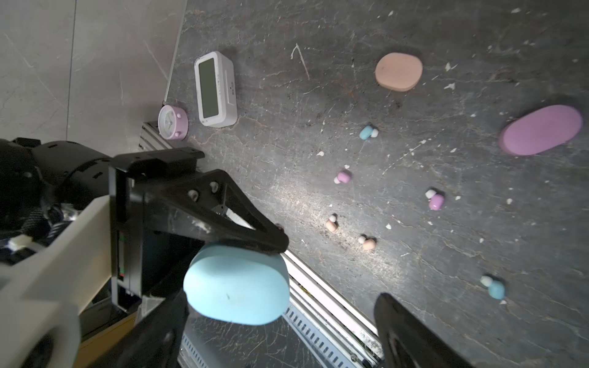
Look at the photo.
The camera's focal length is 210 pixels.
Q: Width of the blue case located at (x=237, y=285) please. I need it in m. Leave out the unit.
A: 0.058
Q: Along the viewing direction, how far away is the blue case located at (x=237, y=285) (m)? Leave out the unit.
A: 0.109
